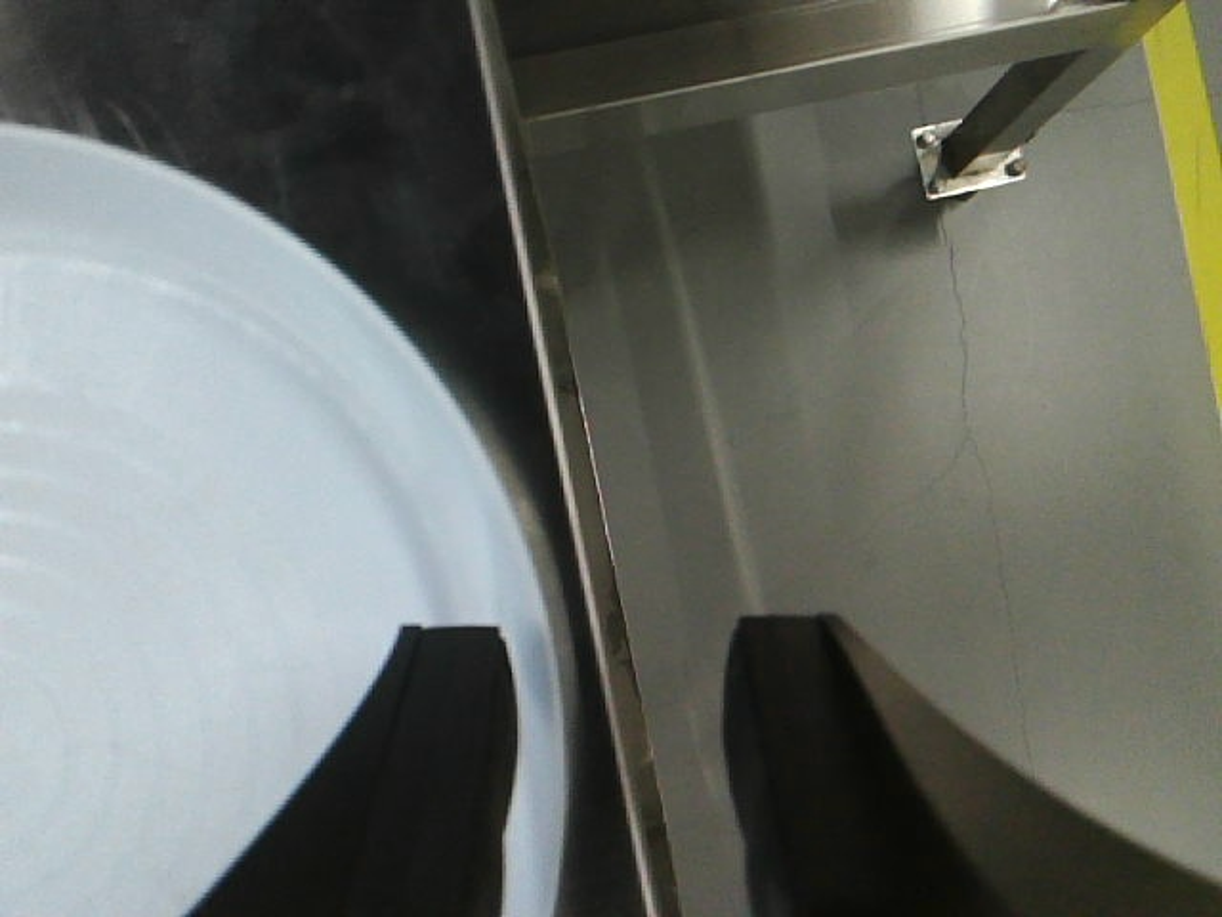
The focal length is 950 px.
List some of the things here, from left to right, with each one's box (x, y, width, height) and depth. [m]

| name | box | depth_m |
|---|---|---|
| white round plate | [0, 126, 567, 791] | 0.151 |
| metal rail | [468, 0, 214, 917] | 0.163 |

